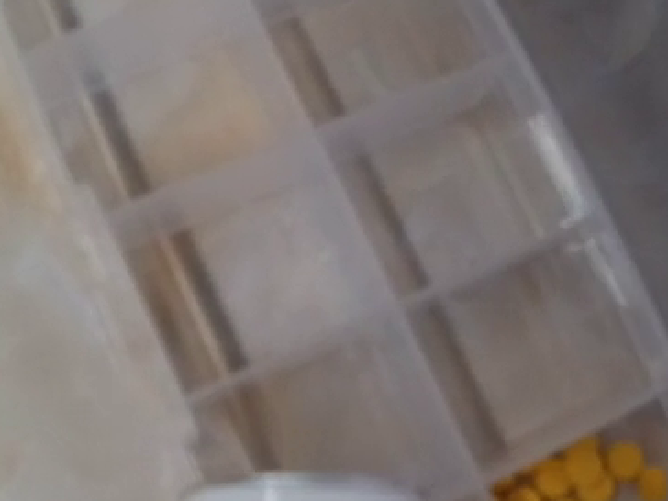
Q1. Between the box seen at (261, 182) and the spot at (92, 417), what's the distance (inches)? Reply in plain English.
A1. distance from the box seen at (261, 182) to the spot at (92, 417) is roughly 1.7in

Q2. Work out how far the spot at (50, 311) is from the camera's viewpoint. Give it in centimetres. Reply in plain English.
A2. The estimated depth of the spot at (50, 311) from the camera is 13.0cm.

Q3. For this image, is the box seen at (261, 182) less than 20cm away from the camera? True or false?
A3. true

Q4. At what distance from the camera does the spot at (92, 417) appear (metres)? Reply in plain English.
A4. The depth of the spot at (92, 417) is 0.127m.

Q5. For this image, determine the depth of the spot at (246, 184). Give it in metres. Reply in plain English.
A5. Seen from the camera, the spot at (246, 184) lies at a depth of 0.138m.

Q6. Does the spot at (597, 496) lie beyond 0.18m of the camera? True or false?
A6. false

